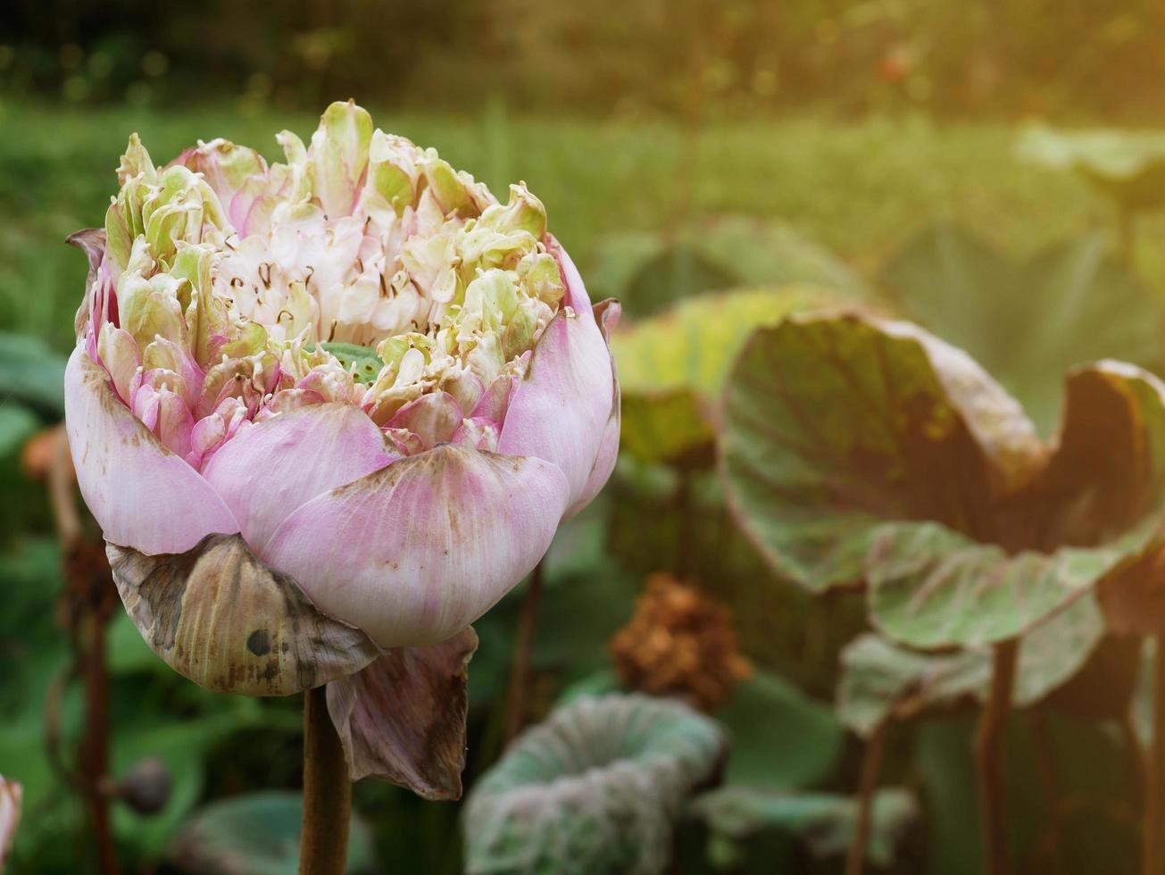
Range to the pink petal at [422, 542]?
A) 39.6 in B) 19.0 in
B
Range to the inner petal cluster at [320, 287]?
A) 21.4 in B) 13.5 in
A
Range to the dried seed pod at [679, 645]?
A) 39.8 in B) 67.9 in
A
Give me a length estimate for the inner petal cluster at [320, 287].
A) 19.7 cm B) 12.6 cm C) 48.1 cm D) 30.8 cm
B
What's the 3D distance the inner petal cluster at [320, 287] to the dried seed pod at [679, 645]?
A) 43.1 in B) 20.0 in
B
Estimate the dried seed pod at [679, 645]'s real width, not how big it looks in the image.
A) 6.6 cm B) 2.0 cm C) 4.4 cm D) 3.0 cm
A
